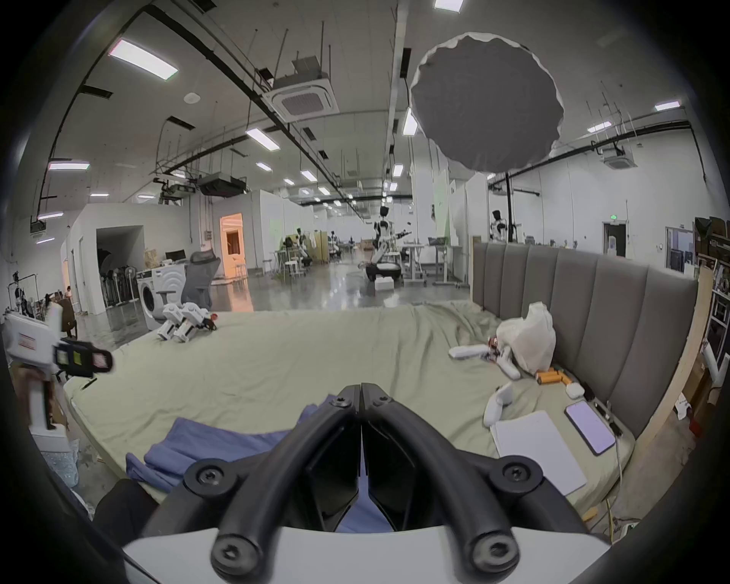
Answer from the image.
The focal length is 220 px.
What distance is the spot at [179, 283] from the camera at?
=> 218cm
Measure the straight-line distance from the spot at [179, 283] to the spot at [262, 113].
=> 475cm
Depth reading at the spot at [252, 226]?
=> 648cm
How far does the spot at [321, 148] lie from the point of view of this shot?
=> 680cm
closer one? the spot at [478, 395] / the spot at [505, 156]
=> the spot at [478, 395]
